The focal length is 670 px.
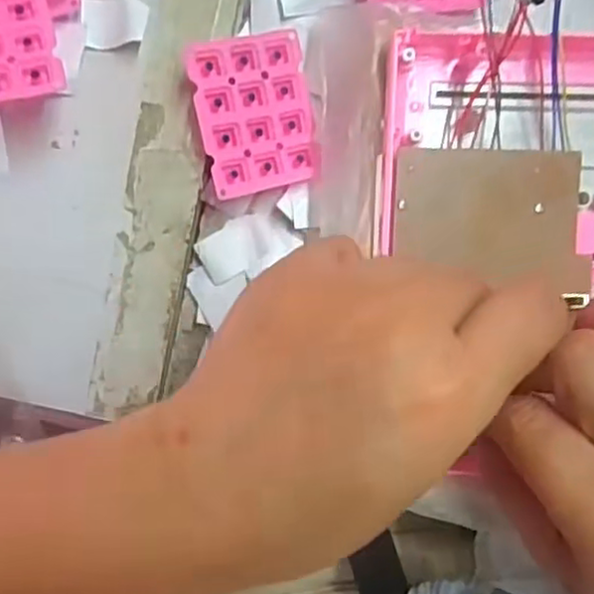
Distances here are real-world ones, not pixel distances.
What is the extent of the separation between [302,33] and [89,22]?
8.7cm

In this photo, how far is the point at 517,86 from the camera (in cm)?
27.0

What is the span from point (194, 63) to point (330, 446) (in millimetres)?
168

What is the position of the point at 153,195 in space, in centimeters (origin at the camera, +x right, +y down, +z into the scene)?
(-6.0, -4.2, 27.7)

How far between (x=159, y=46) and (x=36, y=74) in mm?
55

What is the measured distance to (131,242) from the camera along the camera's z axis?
10.88 inches

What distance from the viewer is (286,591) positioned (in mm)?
355

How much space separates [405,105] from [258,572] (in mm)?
177

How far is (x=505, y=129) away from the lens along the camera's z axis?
272 millimetres

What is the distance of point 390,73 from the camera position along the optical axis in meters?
0.254

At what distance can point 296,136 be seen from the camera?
11.26 inches

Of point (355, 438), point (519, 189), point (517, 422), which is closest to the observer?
point (355, 438)

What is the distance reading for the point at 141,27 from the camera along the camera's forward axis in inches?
10.72

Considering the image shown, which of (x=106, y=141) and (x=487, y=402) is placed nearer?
(x=487, y=402)

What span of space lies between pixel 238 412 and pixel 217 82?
0.481 ft

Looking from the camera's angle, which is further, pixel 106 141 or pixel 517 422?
pixel 106 141

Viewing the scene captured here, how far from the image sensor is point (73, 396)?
27.2cm

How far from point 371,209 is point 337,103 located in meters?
0.046

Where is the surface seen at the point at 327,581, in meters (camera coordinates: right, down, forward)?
(0.017, 0.156, 0.357)

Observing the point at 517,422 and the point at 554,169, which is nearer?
the point at 517,422

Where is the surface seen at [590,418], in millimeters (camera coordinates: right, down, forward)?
(84, 36, 199)

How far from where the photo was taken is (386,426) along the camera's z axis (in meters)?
0.166

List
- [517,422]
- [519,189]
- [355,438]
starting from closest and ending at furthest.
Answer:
[355,438]
[517,422]
[519,189]
